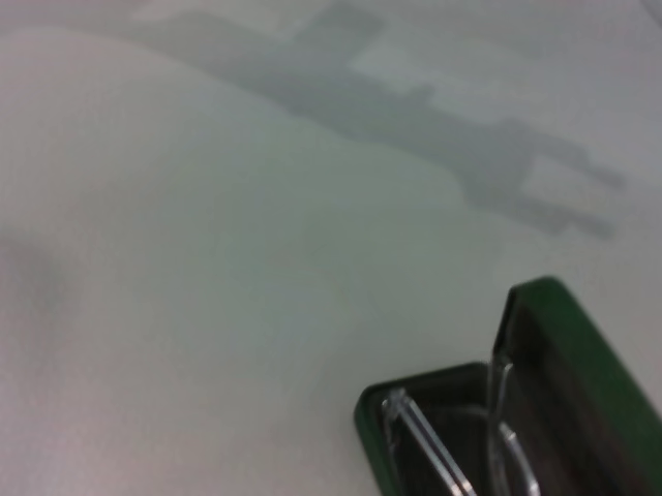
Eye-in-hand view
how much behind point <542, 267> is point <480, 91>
10.2 cm
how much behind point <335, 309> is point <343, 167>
6.3 cm
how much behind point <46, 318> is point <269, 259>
4.3 cm
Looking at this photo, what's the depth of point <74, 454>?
21.3 cm
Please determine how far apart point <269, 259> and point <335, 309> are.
3.9 cm
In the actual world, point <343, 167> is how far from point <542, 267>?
11.6 cm
